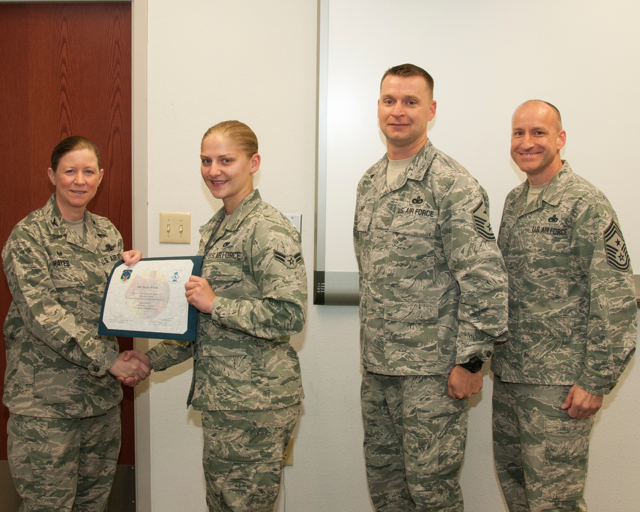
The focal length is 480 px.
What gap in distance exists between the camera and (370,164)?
2068 mm

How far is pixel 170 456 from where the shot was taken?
7.16 feet

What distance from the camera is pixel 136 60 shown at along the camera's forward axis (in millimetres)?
2104

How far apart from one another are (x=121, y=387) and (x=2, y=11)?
181 centimetres

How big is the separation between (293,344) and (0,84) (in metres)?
1.82

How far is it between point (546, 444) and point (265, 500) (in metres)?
0.87

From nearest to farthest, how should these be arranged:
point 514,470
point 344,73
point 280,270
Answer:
point 280,270
point 514,470
point 344,73

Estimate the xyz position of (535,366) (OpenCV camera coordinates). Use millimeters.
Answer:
(690, 353, 1532)

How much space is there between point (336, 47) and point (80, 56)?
3.90 ft

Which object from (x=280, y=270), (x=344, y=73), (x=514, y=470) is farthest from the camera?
(x=344, y=73)

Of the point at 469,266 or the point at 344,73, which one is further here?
the point at 344,73

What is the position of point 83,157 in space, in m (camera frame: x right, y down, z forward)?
(-0.84, -0.35, 1.71)

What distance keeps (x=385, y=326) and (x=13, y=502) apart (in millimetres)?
1972

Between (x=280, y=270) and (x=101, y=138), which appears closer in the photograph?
(x=280, y=270)

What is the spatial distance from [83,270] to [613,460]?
2298 mm

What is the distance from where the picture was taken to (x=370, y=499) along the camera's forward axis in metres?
2.13

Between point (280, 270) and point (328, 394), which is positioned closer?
point (280, 270)

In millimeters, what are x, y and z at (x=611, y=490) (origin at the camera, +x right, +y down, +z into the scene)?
(1268, 1018, 2084)

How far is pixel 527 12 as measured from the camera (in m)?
2.02

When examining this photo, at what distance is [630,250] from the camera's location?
6.77 ft

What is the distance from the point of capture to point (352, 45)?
2.04 metres

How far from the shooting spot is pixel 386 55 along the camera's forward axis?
204cm

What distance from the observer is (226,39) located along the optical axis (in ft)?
6.87
